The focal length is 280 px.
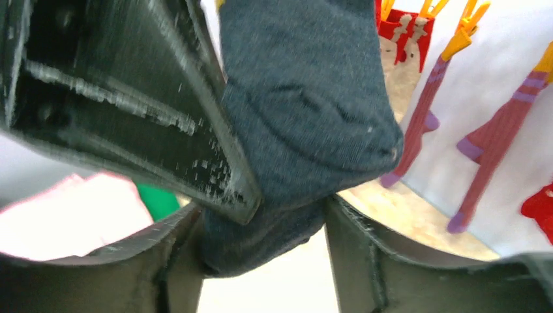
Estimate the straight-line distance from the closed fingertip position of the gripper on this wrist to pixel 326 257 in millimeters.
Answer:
361

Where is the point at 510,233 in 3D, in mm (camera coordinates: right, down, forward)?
(411, 132, 490)

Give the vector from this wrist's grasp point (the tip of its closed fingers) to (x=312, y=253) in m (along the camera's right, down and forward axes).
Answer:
(0.064, 0.138, 0.322)

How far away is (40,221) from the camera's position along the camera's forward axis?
0.421 m

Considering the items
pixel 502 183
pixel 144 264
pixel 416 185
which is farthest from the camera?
pixel 416 185

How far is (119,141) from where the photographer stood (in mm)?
92

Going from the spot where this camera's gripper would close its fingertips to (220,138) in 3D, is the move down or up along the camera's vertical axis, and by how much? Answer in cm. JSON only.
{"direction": "up", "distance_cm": 2.7}

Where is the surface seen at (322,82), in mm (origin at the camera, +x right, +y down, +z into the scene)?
(17, -28, 104)

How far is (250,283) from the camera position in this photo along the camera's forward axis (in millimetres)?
421

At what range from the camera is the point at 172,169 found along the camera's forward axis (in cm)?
9.5

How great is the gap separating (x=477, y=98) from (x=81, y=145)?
0.571 metres

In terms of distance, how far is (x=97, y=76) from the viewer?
0.086m

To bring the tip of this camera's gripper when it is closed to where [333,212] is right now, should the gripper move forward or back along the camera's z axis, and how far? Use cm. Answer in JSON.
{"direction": "back", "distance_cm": 2.5}

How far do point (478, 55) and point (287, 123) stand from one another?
1.684 feet

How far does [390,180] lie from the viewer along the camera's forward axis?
60.9 centimetres

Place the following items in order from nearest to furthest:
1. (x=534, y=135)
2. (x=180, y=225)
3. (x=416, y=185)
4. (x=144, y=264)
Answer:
(x=144, y=264) < (x=180, y=225) < (x=534, y=135) < (x=416, y=185)

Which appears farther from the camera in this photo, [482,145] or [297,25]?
[482,145]

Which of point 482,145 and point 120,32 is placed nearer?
point 120,32

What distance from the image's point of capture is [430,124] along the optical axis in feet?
1.789

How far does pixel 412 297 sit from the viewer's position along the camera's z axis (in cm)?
6.1

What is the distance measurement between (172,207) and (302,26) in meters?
0.438

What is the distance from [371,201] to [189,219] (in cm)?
51.9

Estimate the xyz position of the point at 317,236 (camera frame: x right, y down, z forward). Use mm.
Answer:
(73, 137, 496)

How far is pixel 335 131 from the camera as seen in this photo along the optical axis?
10.1cm

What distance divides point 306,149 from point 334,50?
0.041 meters

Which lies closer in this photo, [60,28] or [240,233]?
[60,28]

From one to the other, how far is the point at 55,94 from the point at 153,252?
57mm
